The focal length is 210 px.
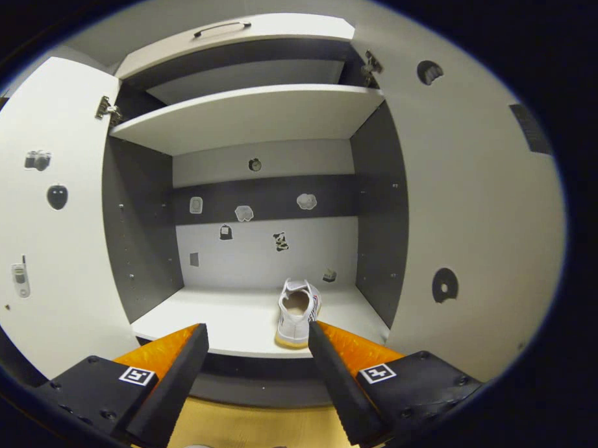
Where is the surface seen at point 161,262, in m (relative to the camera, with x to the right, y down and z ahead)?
(-0.334, 0.107, 0.422)

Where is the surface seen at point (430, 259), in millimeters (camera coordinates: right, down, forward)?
(148, 41, 193)

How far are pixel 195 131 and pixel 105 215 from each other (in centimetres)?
26.7

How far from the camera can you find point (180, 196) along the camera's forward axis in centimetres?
51.3

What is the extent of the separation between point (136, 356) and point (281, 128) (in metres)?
0.485

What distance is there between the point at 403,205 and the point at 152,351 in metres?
0.340

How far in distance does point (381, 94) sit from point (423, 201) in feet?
0.693

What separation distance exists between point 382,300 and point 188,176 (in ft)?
1.930

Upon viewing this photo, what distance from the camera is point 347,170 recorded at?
527 mm

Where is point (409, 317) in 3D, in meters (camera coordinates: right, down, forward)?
(0.149, 0.130, 0.216)

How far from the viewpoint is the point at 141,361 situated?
61mm

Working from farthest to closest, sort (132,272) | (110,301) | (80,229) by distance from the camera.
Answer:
1. (132,272)
2. (110,301)
3. (80,229)

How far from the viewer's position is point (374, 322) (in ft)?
1.101

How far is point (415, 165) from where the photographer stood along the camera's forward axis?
21.6 centimetres

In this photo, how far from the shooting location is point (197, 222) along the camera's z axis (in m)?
0.524

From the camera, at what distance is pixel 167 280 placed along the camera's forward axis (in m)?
0.438

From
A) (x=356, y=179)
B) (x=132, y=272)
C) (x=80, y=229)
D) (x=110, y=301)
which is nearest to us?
(x=80, y=229)

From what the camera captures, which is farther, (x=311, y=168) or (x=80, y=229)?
(x=311, y=168)

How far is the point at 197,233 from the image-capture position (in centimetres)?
52.6

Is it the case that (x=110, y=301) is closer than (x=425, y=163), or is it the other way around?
(x=425, y=163)

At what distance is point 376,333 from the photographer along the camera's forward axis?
0.975 ft

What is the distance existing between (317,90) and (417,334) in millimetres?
400

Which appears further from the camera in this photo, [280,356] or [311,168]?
[311,168]
